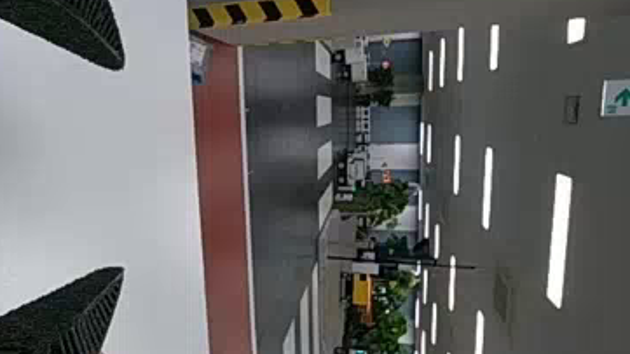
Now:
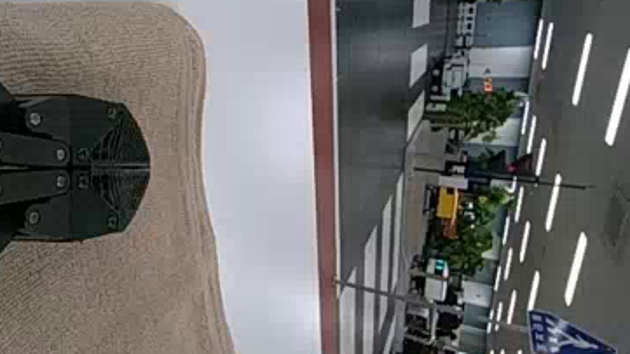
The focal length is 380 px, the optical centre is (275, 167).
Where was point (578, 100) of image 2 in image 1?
[457, 190]
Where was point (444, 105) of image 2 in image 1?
[350, 195]
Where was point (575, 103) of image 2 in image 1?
[455, 193]
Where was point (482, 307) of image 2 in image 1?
out of view
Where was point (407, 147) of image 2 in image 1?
[319, 236]
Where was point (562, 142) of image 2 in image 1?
[452, 227]
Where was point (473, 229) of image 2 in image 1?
[388, 314]
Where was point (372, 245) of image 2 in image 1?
[291, 341]
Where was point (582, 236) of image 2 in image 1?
[479, 314]
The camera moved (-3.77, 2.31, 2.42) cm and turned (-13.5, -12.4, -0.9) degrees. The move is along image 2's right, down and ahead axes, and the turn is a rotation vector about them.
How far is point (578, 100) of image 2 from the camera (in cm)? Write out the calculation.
Match in image 1: (457, 190)
Lens distortion: small
Corrected for the turn = (457, 190) rotated by (13.5, 12.4, 0.9) degrees = (576, 100)
Disparity in x = 576 - 578 = -2 px, too small to triangulate
Depth ≈ 679.3 cm
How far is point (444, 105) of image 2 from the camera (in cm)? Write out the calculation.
Match in image 1: (350, 195)
Lens distortion: small
Corrected for the turn = (350, 195) rotated by (13.5, 12.4, 0.9) degrees = (443, 105)
Disparity in x = 443 - 444 = -1 px, too small to triangulate
Depth ≈ 848.8 cm
